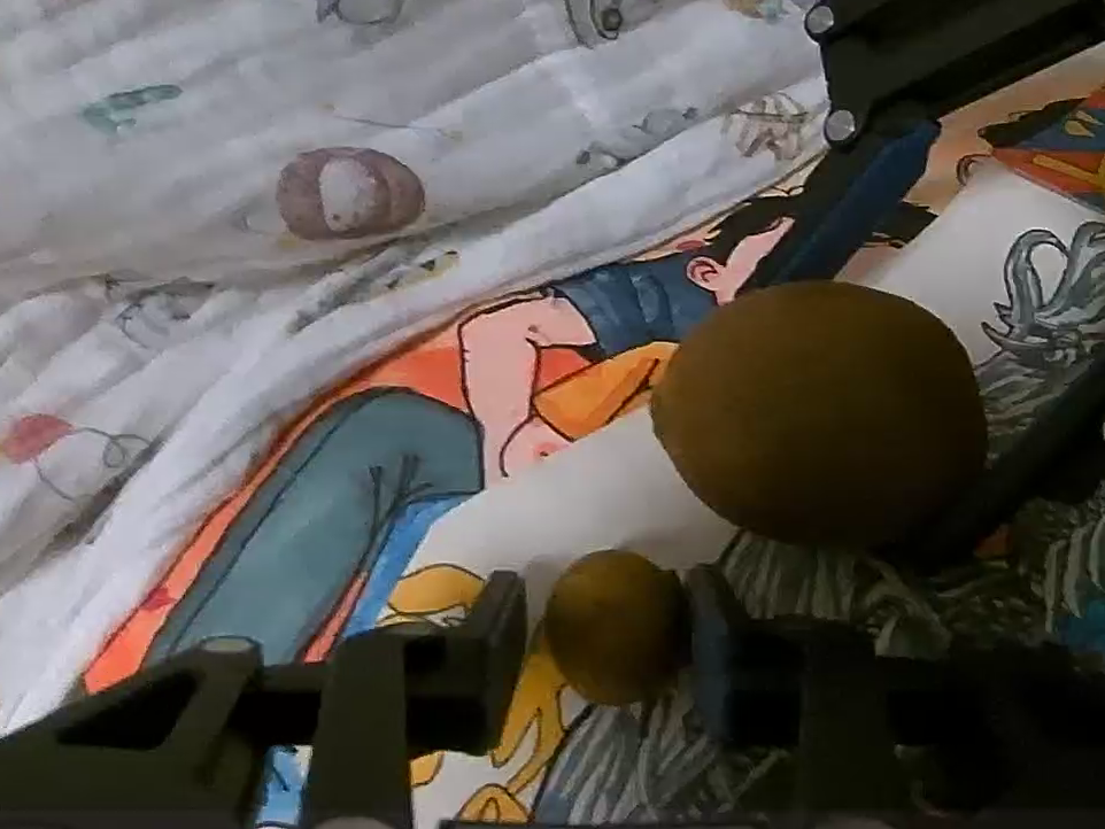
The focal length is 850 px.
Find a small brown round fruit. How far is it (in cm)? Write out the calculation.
Position in the image: (612, 624)
Opposite edges: (613, 550), (613, 706)
Apparent size = 706 - 550 = 156 px
Actual size ≈ 2.9 cm
Depth = focal length · actual size / apparent size = 850 · 2.9 / 156 = 15.8 cm
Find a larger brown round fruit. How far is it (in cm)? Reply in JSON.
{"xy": [819, 411], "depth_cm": 14.3}
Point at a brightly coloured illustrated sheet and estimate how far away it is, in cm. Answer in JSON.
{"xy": [319, 497], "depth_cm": 19.6}
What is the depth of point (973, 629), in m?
0.15
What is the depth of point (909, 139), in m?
0.16
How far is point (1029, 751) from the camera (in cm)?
6.9
